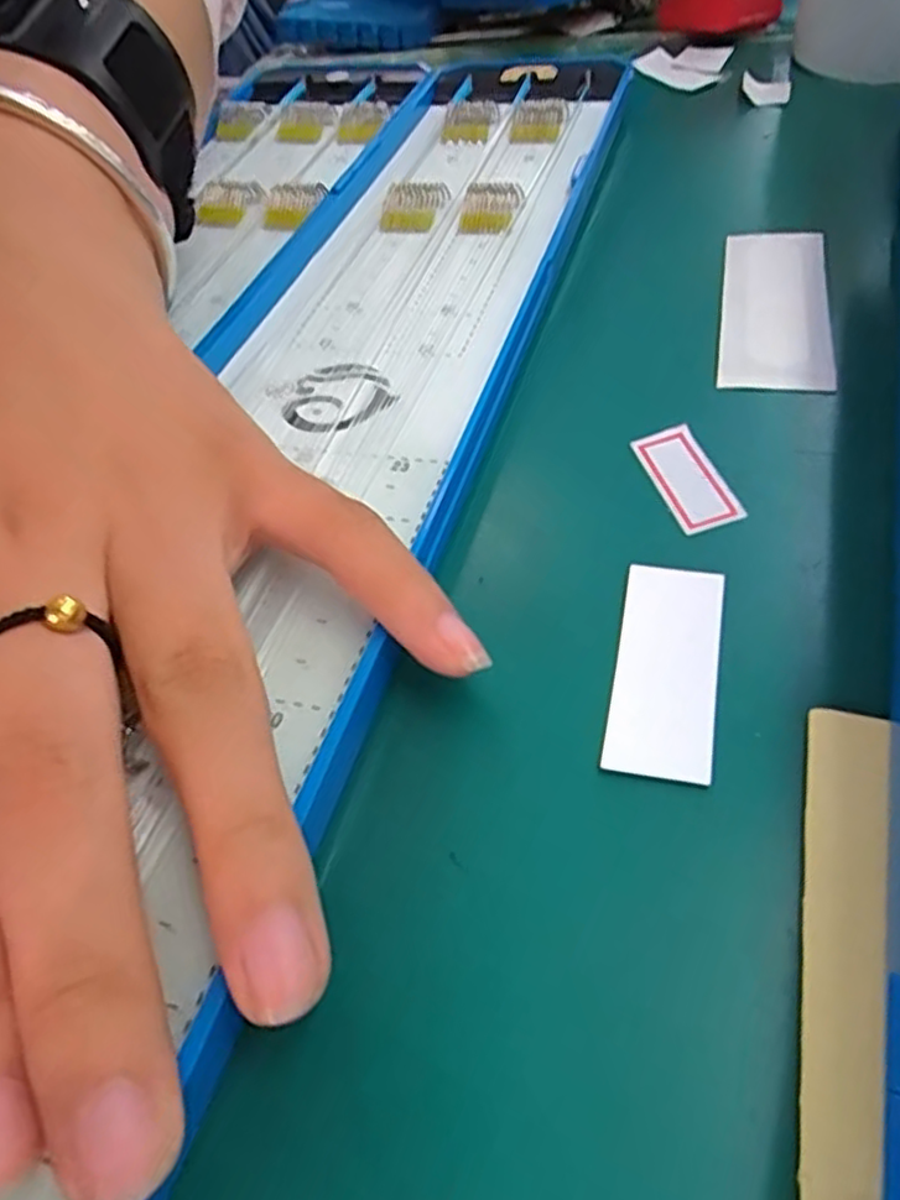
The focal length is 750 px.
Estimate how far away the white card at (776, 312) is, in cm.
22.3
